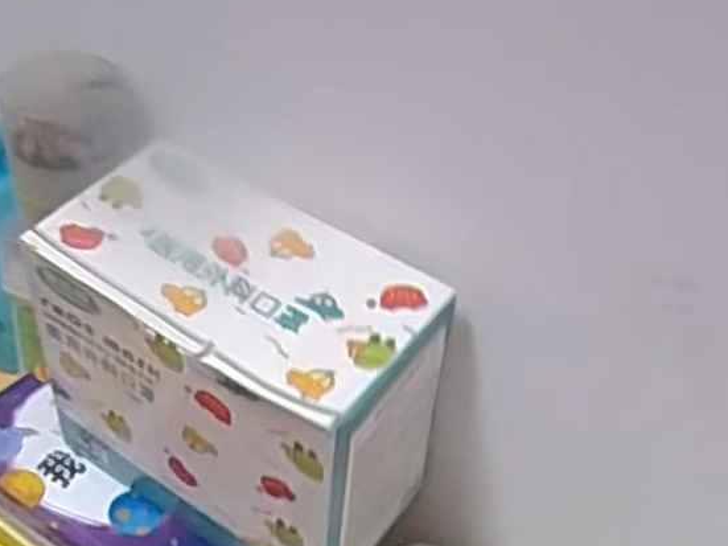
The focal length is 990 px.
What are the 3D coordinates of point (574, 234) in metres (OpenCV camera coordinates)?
(0.084, -0.015, 0.404)

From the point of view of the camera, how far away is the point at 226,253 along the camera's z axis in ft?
1.565

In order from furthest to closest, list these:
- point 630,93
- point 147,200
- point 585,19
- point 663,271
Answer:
point 147,200, point 663,271, point 630,93, point 585,19

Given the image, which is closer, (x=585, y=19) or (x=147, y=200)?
(x=585, y=19)

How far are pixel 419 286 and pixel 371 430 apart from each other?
73 mm

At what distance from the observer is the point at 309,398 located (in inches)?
16.40

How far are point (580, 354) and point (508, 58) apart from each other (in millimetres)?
170

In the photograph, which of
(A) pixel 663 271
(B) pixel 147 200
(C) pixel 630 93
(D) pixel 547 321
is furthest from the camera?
(B) pixel 147 200

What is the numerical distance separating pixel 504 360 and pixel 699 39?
23.3 centimetres

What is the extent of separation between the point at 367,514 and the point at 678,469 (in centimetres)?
14.7

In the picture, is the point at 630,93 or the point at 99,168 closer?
the point at 630,93

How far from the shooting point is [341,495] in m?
0.435

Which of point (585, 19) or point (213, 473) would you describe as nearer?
point (585, 19)

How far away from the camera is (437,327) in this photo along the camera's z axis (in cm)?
44.5

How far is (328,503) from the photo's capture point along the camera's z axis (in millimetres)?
433

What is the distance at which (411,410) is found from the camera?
1.499ft

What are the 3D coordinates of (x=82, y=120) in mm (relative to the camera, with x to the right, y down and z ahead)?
(-149, -80, 520)

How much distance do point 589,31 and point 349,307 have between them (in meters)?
0.199

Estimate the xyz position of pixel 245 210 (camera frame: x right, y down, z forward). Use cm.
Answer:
(-5.9, -3.1, 49.0)

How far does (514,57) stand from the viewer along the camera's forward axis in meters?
0.327

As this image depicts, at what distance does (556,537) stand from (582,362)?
11.2cm

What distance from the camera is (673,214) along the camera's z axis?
36.7cm

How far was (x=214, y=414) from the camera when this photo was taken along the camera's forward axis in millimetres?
448
